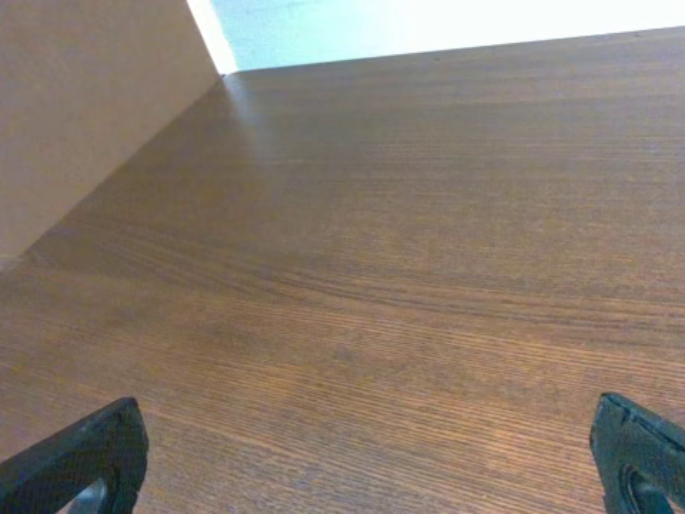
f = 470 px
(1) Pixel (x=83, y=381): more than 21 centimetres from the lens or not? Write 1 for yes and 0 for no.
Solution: 1
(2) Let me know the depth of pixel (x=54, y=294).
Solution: The photo places pixel (x=54, y=294) at a depth of 40.9 centimetres.
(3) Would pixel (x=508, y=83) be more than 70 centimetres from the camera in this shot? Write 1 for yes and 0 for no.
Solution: 0
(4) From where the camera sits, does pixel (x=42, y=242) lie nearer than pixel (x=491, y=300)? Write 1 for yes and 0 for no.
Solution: 0
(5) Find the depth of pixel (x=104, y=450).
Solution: Looking through the camera, pixel (x=104, y=450) is about 8.4 centimetres away.
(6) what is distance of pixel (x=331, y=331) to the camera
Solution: From the viewpoint of this photo, pixel (x=331, y=331) is 29.4 centimetres away.
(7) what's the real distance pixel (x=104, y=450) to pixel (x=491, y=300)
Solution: The 3D distance between pixel (x=104, y=450) and pixel (x=491, y=300) comes to 23.4 centimetres.
